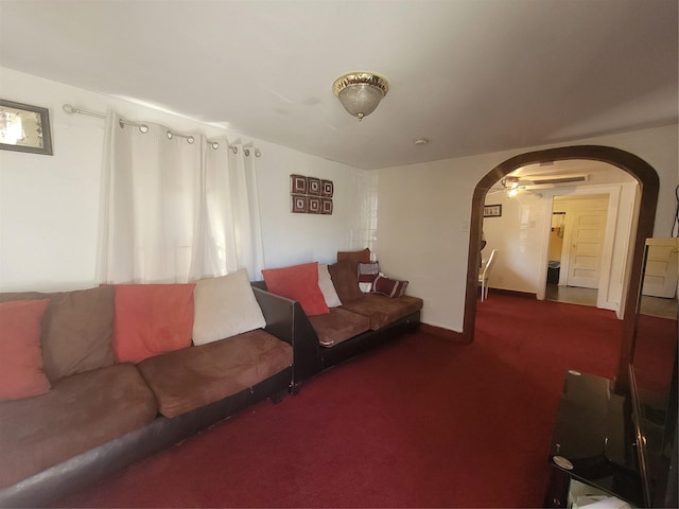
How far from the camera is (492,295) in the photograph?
18.5ft

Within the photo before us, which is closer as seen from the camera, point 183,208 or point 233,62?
point 233,62

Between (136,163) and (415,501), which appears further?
(136,163)

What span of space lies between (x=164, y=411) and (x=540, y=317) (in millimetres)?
4920

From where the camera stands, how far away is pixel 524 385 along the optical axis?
2.30 meters

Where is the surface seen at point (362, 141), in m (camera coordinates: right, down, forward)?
(0.23, -1.14, 2.67)

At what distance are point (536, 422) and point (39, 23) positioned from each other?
3.55 m

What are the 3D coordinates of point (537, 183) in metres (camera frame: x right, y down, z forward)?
(3.55, -1.26, 4.76)

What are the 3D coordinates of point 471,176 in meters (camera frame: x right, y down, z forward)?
(1.53, -0.90, 3.07)

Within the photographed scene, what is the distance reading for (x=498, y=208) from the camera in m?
5.68

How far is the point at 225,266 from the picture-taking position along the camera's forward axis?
8.09 ft

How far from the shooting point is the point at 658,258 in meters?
1.36

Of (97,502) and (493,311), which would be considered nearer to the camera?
(97,502)

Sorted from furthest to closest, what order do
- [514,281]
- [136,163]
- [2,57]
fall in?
[514,281] → [136,163] → [2,57]

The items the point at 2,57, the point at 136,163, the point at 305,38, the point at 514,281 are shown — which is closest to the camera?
the point at 305,38

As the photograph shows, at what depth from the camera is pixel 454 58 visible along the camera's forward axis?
4.33ft

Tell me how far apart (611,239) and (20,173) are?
729cm

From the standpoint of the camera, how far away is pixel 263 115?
6.81 ft

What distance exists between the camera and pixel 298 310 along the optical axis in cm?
202

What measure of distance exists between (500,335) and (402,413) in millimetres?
2204

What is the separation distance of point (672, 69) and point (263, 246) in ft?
9.98

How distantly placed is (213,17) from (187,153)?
1.34 m

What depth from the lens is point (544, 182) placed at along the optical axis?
4664 millimetres
